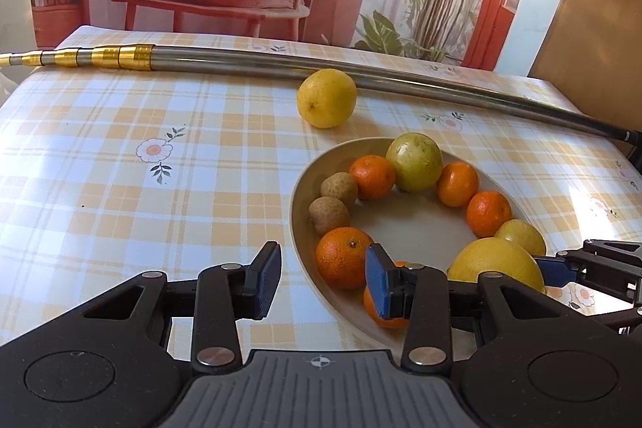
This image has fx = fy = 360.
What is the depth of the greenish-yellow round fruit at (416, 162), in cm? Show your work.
True size ≈ 4.6 cm
Edges: (405, 133), (426, 189)
Size in pixels = √((426 - 405)² + (189 - 133)²) = 60 px
Distance from the camera = focal length · true size / size in pixels = 360 · 4.6 / 60 = 27.6 cm
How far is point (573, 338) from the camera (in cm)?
5.5
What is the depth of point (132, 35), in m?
0.443
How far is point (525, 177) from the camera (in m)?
0.356
